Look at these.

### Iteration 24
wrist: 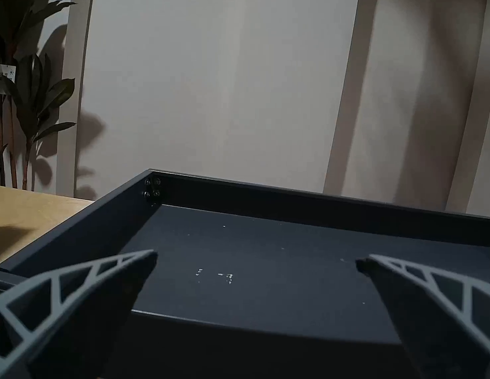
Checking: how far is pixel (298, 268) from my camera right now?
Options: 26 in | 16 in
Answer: 16 in
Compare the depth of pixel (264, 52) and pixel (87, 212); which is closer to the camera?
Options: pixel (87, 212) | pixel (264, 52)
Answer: pixel (87, 212)
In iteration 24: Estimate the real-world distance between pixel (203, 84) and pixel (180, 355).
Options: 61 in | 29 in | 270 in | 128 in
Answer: 61 in

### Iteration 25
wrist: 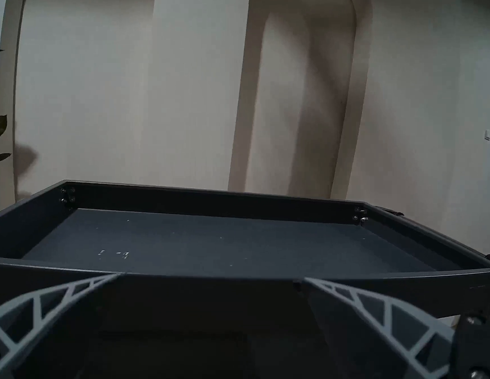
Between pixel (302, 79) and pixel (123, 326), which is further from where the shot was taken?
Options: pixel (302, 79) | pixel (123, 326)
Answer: pixel (302, 79)
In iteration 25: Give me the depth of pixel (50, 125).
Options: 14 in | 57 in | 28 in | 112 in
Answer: 57 in
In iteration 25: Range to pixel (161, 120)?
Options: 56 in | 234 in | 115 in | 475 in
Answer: 56 in
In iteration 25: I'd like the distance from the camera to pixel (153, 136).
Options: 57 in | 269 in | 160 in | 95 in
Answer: 57 in
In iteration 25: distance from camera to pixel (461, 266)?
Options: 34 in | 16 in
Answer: 16 in
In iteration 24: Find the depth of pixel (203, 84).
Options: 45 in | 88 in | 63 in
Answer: 63 in
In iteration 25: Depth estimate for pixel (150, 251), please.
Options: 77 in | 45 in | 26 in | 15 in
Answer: 15 in
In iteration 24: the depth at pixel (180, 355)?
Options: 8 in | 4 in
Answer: 8 in
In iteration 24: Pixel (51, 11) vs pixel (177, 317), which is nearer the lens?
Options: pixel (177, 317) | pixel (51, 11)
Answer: pixel (177, 317)
